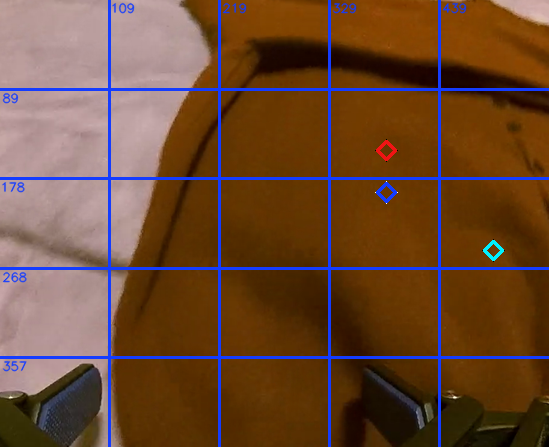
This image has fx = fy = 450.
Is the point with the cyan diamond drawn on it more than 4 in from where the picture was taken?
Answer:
yes
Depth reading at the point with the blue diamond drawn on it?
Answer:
8.5 in
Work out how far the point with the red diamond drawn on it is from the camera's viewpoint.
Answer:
9.3 in
